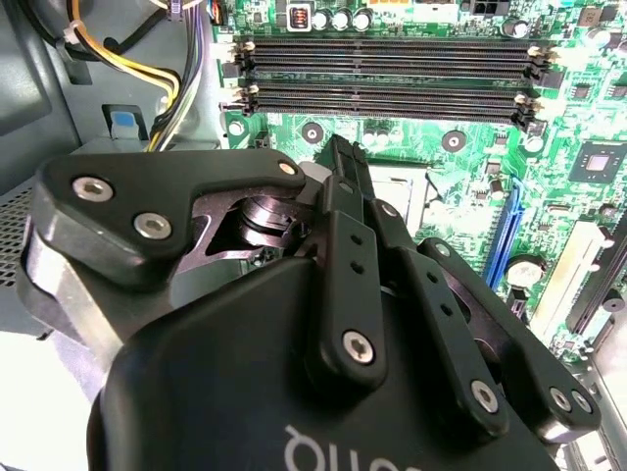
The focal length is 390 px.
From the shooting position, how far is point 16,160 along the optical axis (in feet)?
0.701

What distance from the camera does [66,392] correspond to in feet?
0.446

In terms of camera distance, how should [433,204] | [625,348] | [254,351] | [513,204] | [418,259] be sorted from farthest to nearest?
1. [625,348]
2. [433,204]
3. [513,204]
4. [418,259]
5. [254,351]

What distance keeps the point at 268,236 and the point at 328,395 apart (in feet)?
0.202

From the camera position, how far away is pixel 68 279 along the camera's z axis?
0.233ft

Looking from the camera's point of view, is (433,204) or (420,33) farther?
(433,204)

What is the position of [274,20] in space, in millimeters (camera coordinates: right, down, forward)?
(-17, -102, 183)

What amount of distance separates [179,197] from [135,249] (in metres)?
0.019

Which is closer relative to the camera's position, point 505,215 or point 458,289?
point 458,289

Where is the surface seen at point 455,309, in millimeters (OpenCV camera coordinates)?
(35, 18, 93)

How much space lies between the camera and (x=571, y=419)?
0.284 feet

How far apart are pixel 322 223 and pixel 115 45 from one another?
0.606 feet

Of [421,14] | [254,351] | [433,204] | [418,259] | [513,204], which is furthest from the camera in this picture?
[433,204]

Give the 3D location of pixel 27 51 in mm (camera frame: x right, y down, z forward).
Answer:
(-157, -101, 212)

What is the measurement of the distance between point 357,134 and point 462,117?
5.4 cm

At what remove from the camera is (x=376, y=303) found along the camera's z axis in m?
0.082

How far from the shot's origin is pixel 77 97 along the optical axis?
0.770 ft

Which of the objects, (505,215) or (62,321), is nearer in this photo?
(62,321)

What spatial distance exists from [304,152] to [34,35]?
163mm

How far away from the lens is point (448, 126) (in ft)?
0.651

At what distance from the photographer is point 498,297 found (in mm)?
119

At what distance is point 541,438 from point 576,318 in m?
0.195

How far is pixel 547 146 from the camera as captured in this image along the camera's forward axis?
0.195 m
